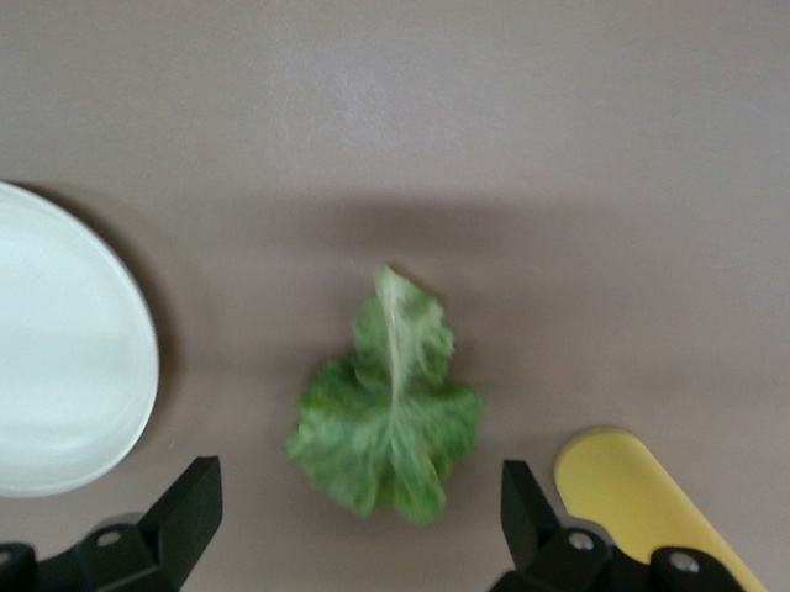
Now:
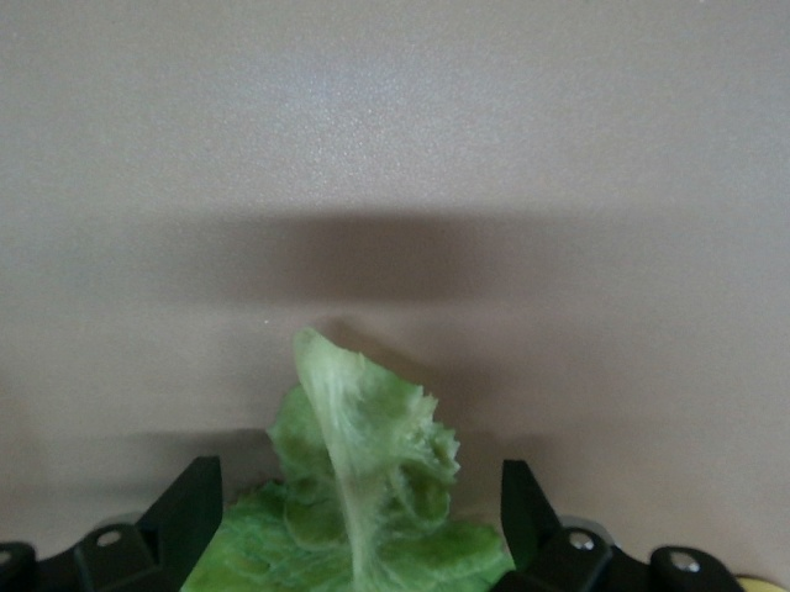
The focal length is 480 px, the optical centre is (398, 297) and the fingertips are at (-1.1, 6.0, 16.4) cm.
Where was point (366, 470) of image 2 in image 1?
[405, 342]
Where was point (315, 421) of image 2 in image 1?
[380, 314]
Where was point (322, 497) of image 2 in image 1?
[377, 360]
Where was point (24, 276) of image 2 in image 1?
[219, 226]
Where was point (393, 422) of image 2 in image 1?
[420, 317]
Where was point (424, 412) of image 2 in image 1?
[436, 315]
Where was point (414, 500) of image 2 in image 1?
[427, 363]
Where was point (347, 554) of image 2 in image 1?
[388, 390]
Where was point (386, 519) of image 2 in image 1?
[412, 372]
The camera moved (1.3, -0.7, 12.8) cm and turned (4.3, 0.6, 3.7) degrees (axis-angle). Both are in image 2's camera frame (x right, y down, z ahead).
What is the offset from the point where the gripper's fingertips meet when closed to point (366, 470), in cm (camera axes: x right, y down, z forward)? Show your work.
Match in image 1: (405, 342)
Lens distortion: small
Corrected for the turn = (405, 342) rotated by (-4.3, -0.6, -3.7) degrees = (404, 378)
Shift in y = 378 − 470 = -92 px
Pixels from centre = 378 − 297 = 81 px
Depth = (focal length × move down − pixels from centre × move ahead) / shift = (480 × (-0.7) − 81 × 12.8) / (-92) = (-336 − 1036.8) / (-92) = -1372.8 / (-92) = 14.9 cm
Right of the camera = (x − centre x) × depth / focal length = (366 − 398) × 14.9 / 480 = -1.0 cm
Down from the camera = (y − centre y) × depth / focal length = (470 − 297) × 14.9 / 480 = 5.4 cm
Offset = (right, down, depth) − fingertips = (-1.0, 5.4, 14.9) − (-1.1, 6.0, 16.4) = (0.1, -0.6, -1.5) cm
Is that point where the fingertips would close? yes
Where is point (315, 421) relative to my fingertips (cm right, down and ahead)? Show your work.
Match in image 1: (380, 314)
Lens distortion: small
Corrected for the turn = (380, 314) rotated by (-4.3, -0.6, -3.7) degrees = (377, 352)
Shift in y = 352 − 421 = -69 px
Pixels from centre = 352 − 297 = 55 px
Depth = (focal length × move down − pixels from centre × move ahead) / shift = (480 × (-0.7) − 55 × 12.8) / (-69) = (-336 − 704) / (-69) = -1040 / (-69) = 15.1 cm
Right of the camera = (x − centre x) × depth / focal length = (315 − 398) × 15.1 / 480 = -2.6 cm
Down from the camera = (y − centre y) × depth / focal length = (421 − 297) × 15.1 / 480 = 3.9 cm
Offset = (right, down, depth) − fingertips = (-2.6, 3.9, 15.1) − (-1.1, 6.0, 16.4) = (-1.5, -2.1, -1.3) cm
Is that point where the fingertips would close? no
